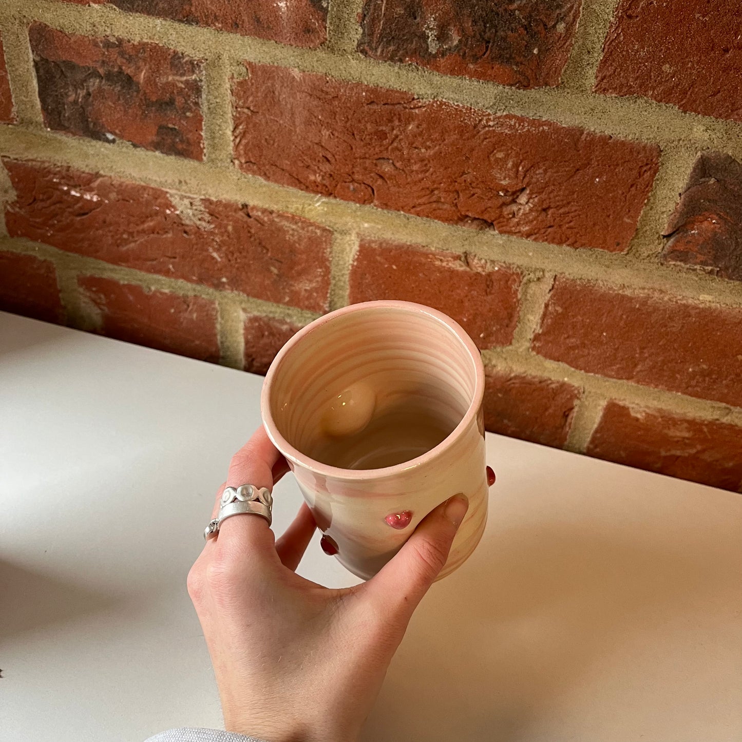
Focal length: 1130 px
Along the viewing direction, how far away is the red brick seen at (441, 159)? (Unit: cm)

It's 48.9 cm away.

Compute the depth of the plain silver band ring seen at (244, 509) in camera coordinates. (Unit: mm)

I'd say 433 mm.

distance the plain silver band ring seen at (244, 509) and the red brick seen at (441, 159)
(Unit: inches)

About 6.8 in, straight-line.

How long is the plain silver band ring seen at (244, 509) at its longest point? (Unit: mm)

Around 20 mm long.

